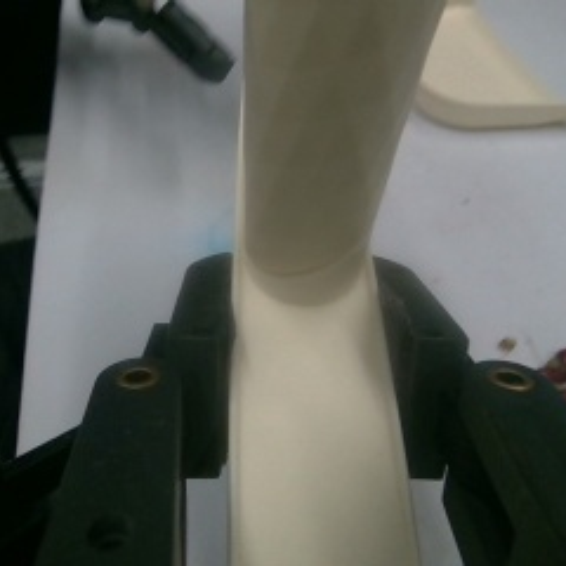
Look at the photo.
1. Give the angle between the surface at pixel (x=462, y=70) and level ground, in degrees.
Around 0°
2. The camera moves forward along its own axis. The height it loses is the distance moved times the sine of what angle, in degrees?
Around 50°
